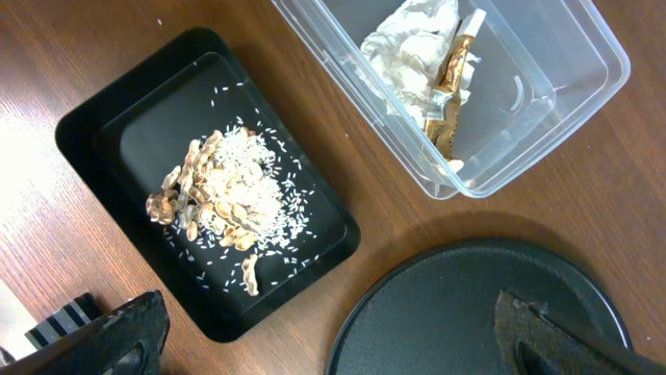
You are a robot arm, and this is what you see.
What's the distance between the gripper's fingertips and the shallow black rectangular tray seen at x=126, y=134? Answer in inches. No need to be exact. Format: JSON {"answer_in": 14}
